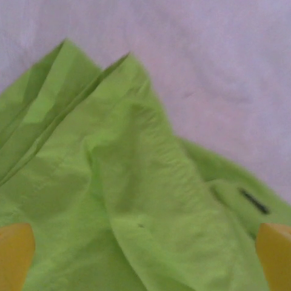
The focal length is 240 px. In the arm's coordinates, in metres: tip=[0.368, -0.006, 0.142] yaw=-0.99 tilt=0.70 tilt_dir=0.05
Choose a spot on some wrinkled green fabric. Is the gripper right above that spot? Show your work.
Wrinkled green fabric: pixel (135, 200)
Going straight down, the gripper lands at: (90, 206)
Offset right in the picture ≈ 0.025 m
Offset up in the picture ≈ 0.007 m
Picture right, in the arm's axes = (cos(yaw), sin(yaw)) = (cos(-0.99), sin(-0.99)) = (0.549, -0.836)
Picture up, in the arm's axes = (-sin(yaw), cos(yaw)) = (0.836, 0.549)
Move = offset right * picture right + offset up * picture up = 0.025 * (0.549, -0.836) + 0.007 * (0.836, 0.549) = (0.020, -0.017) m
Goal = tip + move = (0.368, -0.006) + (0.020, -0.017) = (0.388, -0.023) m
Length of the move = sqrt(0.020^2 + (-0.017)^2) = 0.026 m
Lined up (within 0.02 m)? 0.026 >= 0.02, so no
